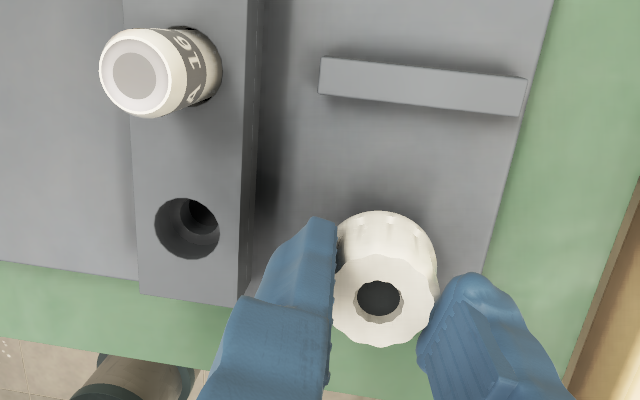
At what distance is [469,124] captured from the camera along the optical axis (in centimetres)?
15.1

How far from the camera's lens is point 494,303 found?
5.01 inches

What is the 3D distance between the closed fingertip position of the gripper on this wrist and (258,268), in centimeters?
4.2

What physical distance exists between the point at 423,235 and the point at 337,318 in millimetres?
41

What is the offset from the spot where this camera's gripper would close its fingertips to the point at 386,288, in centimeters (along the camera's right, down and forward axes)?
(1.9, 0.6, -1.1)

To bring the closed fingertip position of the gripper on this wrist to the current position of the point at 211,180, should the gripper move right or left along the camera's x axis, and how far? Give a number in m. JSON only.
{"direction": "left", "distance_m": 0.038}

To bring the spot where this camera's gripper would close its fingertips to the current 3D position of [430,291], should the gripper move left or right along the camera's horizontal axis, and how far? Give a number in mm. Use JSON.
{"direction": "right", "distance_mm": 32}

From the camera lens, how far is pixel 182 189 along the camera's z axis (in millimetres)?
149

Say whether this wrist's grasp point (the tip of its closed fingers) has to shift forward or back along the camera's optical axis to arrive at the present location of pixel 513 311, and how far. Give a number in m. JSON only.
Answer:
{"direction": "back", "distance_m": 0.021}

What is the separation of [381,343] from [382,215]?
42mm

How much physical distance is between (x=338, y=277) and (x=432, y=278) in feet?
0.095

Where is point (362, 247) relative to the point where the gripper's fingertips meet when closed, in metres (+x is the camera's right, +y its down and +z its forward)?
(0.011, -0.007, -0.014)

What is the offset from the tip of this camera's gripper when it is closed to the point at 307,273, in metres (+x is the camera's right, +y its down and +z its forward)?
(-0.005, -0.004, -0.040)

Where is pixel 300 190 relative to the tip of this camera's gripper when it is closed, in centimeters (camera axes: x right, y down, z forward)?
(-0.9, -2.5, 1.8)

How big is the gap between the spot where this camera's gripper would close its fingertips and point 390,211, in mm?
35

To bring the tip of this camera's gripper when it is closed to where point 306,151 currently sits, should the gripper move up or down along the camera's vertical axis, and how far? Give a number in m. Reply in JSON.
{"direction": "up", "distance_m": 0.040}

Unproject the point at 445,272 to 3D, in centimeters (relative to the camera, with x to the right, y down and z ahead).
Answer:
(4.9, 2.8, 17.2)

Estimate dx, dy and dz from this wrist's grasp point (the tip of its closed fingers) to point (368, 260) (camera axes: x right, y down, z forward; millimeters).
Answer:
(13, -4, -16)

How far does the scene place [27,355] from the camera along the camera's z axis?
55.32 inches

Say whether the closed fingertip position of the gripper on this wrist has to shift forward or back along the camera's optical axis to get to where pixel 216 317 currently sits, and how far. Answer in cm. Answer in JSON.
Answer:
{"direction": "forward", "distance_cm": 5.6}
